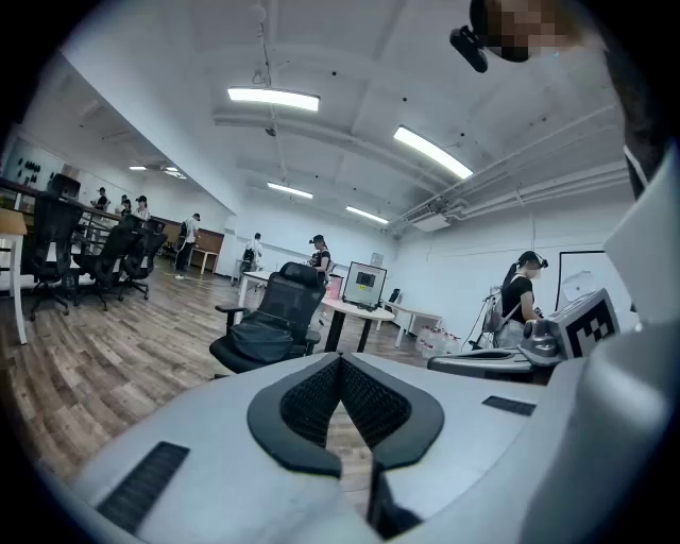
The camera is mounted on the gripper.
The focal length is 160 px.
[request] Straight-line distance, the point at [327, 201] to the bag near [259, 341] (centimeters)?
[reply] 512 cm
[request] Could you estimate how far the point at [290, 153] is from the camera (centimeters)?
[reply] 318 cm
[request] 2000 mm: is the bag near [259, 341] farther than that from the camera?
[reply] no
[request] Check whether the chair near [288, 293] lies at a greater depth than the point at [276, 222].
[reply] no
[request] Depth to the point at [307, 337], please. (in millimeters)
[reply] 838 mm
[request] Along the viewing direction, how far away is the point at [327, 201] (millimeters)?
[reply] 5103 mm
